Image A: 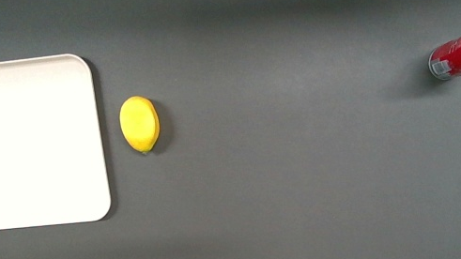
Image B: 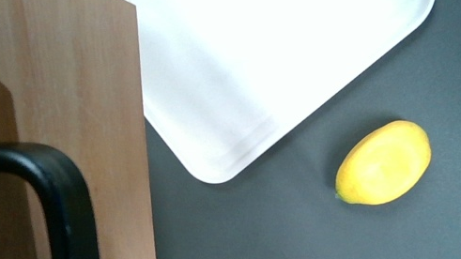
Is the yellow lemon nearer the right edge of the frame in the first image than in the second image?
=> no
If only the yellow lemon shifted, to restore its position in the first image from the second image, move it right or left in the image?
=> left
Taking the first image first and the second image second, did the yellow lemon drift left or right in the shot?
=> right
